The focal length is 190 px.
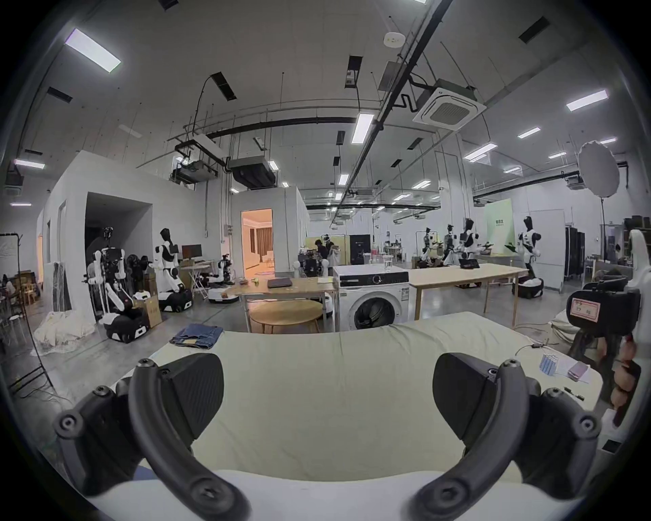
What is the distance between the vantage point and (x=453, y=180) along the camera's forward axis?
5.43 m

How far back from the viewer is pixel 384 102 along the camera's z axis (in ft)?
9.69

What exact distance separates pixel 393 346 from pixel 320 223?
7580mm

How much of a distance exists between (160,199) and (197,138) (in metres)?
1.99

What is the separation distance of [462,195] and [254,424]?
7.58 meters

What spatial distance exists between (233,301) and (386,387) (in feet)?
12.14

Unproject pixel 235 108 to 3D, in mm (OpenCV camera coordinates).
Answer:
(-2383, -4014, 3679)

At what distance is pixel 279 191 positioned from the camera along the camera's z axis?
6133 mm

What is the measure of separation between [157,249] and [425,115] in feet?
17.15

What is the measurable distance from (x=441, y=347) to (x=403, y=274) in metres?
0.78

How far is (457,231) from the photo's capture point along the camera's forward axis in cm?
551.3

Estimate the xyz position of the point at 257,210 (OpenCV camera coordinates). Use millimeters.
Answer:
(-2325, -1719, 6128)

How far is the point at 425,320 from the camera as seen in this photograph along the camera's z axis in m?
1.10

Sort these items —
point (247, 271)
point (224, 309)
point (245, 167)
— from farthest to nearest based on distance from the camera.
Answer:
point (247, 271) → point (245, 167) → point (224, 309)

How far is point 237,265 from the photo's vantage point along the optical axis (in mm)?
6151

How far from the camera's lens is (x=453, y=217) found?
5560 mm

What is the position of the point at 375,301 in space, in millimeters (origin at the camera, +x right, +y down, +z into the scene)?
(408, 333, 1547)

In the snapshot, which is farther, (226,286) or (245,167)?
(245,167)

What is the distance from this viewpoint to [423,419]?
391mm

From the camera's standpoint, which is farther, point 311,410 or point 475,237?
point 475,237

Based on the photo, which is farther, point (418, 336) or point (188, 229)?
point (188, 229)

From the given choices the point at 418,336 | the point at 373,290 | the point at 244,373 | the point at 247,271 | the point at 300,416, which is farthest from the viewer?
the point at 247,271

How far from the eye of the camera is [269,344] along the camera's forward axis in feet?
3.09
